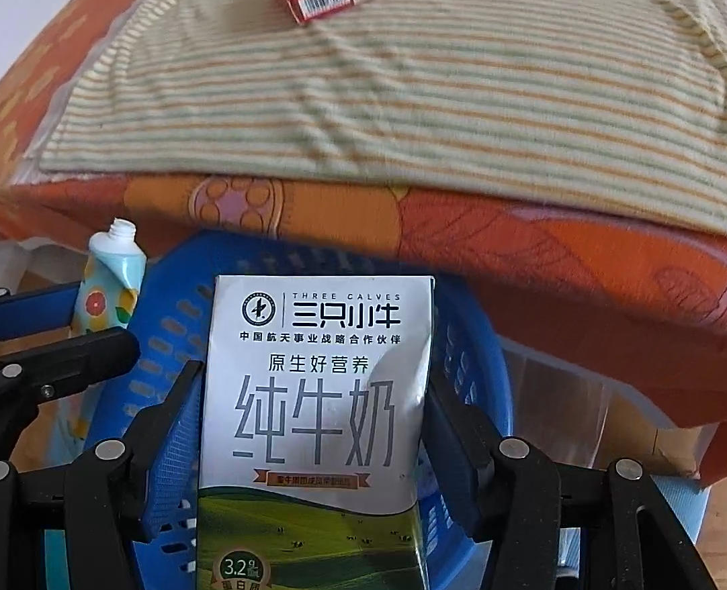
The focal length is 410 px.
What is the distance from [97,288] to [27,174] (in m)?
0.245

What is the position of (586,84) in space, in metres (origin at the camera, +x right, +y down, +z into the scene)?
(0.112, -0.098, 0.161)

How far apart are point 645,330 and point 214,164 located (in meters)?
0.218

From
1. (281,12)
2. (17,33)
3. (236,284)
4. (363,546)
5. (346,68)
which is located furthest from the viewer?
(17,33)

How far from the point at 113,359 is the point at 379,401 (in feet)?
0.302

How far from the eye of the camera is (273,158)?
182 millimetres

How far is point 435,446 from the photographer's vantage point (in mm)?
96

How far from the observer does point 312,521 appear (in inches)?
3.56

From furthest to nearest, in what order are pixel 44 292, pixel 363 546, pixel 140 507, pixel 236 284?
pixel 44 292, pixel 236 284, pixel 363 546, pixel 140 507

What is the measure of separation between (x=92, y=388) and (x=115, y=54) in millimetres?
292

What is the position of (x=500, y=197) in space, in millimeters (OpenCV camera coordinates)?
(55, -37, 154)

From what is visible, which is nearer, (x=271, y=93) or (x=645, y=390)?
(x=271, y=93)

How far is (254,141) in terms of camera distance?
189mm

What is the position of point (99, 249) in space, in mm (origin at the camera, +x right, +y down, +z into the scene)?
(-96, -15, 128)

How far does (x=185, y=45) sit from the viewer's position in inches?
9.56

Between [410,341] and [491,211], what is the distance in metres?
0.074

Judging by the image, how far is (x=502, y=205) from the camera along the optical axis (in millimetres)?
154

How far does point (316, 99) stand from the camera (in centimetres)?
18.9

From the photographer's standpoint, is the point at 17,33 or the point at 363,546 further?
the point at 17,33

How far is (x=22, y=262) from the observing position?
68.6 centimetres

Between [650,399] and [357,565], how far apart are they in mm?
277

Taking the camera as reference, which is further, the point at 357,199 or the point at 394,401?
the point at 357,199

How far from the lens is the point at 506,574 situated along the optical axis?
0.050 metres
